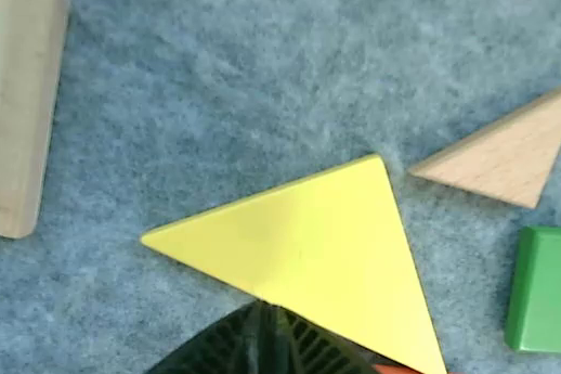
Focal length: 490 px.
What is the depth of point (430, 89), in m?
0.130
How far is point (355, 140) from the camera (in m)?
0.133
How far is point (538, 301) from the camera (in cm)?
13.5
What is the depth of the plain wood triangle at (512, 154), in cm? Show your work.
Actual span ≈ 2.4 cm
Endpoints: (495, 122), (537, 201)
Span in the image = √((537 - 495)² + (201 - 122)²) = 89 px
Depth = focal length × actual span / span in the image = 490 × 2.4 / 89 = 13.2 cm
